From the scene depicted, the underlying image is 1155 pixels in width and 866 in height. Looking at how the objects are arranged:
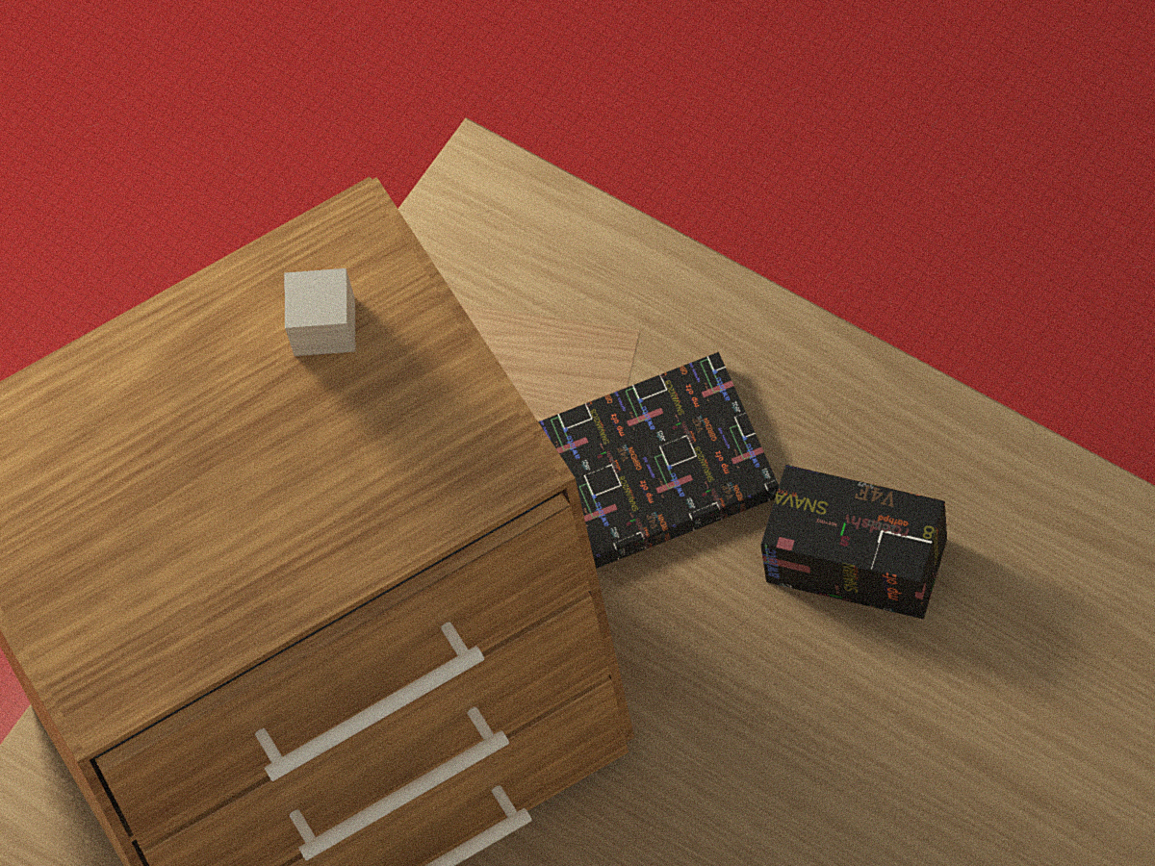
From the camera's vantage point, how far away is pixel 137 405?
3.156m

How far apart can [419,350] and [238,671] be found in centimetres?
25.9

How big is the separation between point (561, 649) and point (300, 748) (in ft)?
0.816

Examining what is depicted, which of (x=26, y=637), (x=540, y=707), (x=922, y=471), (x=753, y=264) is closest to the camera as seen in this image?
(x=26, y=637)

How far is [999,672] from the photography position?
3506 mm

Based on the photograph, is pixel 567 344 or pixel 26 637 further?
pixel 567 344

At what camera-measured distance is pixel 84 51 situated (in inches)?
179.50

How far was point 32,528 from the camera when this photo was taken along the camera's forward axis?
10.244 ft

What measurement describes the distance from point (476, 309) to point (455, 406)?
560mm

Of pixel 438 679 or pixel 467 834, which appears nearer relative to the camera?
pixel 438 679

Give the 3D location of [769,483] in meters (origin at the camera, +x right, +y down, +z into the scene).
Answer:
(0.148, 0.039, 3.571)

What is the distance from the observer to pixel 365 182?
3.215 metres

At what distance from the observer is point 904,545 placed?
3.482 meters

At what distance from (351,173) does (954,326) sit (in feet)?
1.987

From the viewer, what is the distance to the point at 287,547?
3098 mm

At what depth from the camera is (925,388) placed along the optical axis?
361.6 cm

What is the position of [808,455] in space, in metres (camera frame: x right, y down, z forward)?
(0.179, 0.018, 3.601)
